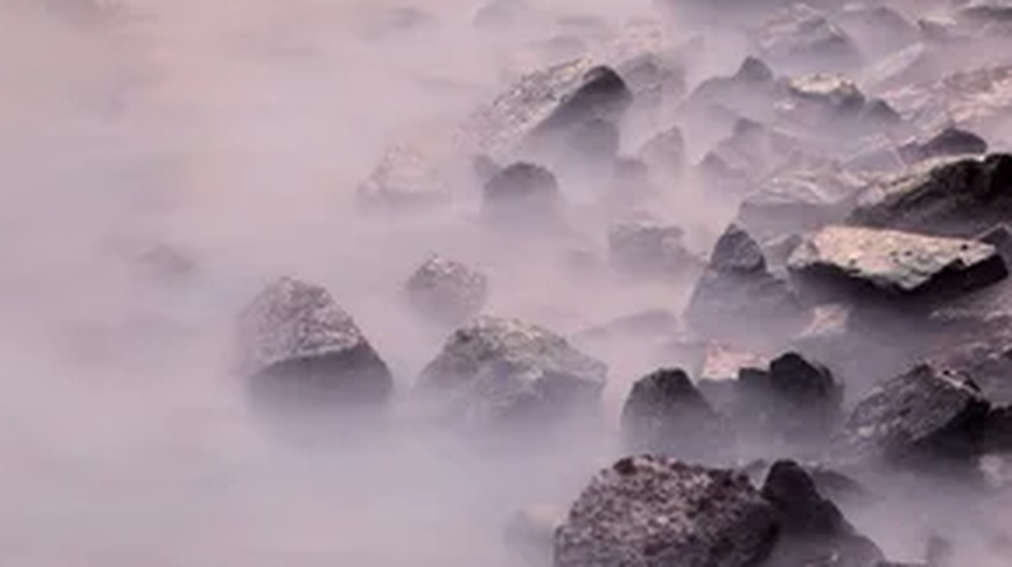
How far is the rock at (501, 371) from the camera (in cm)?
344.9
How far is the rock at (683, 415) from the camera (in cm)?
330.1
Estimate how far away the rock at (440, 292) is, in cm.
378.5
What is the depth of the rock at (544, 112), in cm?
424.6
